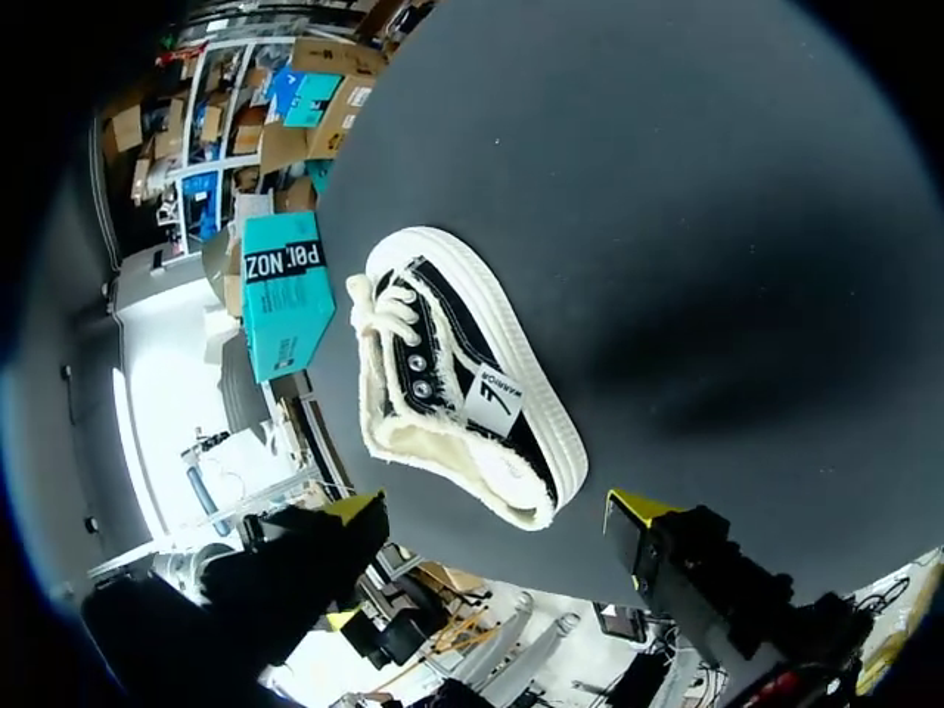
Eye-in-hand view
(1) Does the teal shoebox lie within pixel columns width / 2 to width?
Solution: no
(2) If this photo were mirrored left-to-right, would the shoe then appear to the left of the teal shoebox?
Solution: yes
(3) If a point cloud filter discards everything beyond a cutoff distance, which of the teal shoebox or the shoe could survive while the other is cut?
Solution: the shoe
(4) Suppose one were moved onto the camera's line of sight to the other, both keeping their distances. Which of the teal shoebox or the shoe would be blocked?
Solution: the teal shoebox
